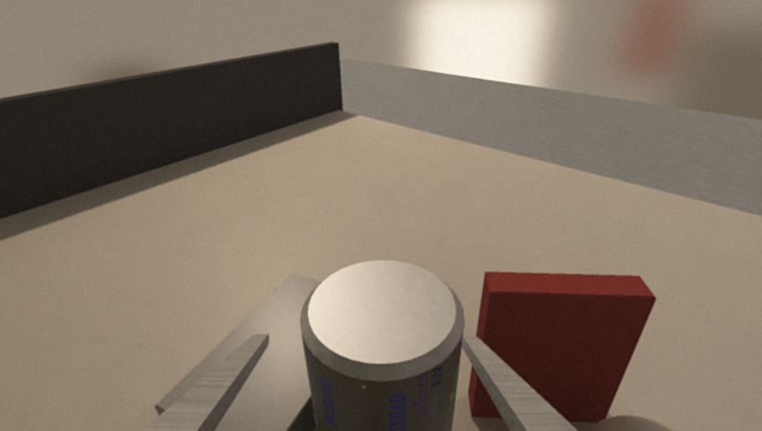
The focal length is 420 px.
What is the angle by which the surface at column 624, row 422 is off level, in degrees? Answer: 38 deg
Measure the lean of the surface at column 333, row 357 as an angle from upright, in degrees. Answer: 46 deg
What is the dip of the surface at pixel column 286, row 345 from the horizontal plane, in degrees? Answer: 0 deg
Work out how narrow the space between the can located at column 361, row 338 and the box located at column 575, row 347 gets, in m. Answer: 0.019 metres
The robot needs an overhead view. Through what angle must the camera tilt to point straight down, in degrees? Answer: 59 deg
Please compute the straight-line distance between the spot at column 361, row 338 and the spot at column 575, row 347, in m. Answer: 0.124 metres
